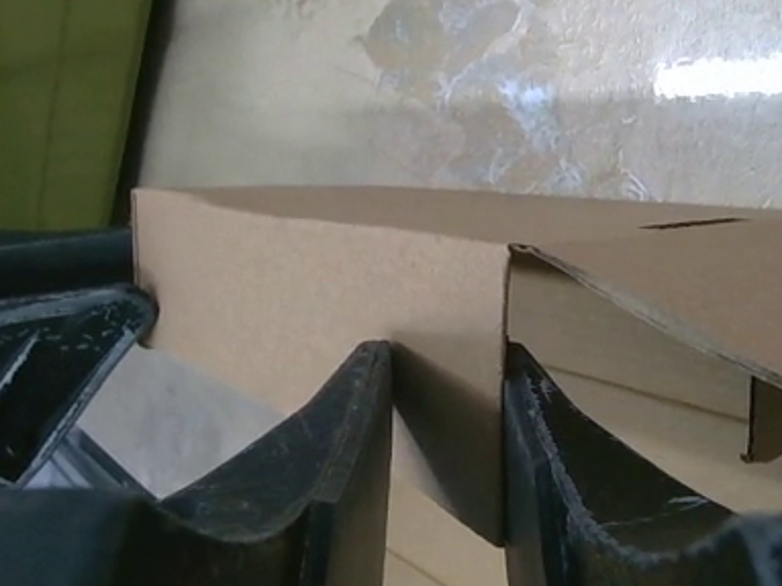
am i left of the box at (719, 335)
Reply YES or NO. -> YES
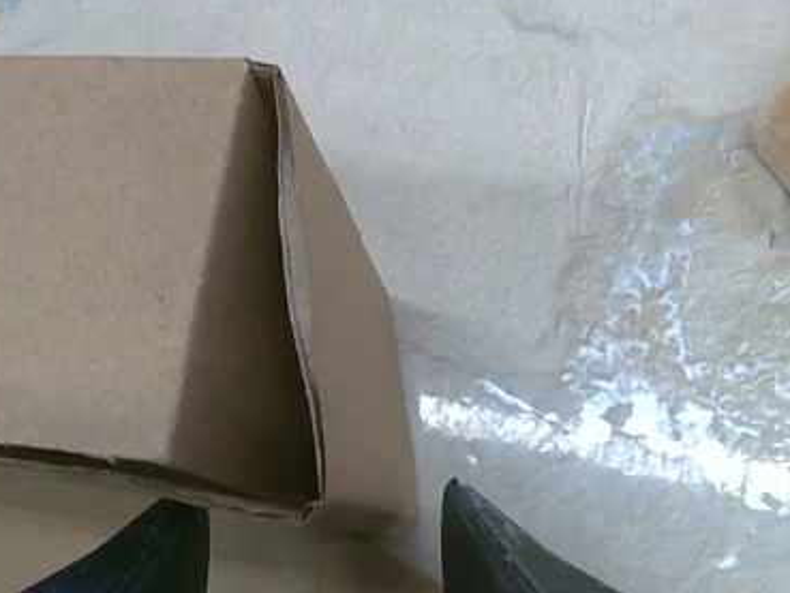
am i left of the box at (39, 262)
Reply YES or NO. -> NO
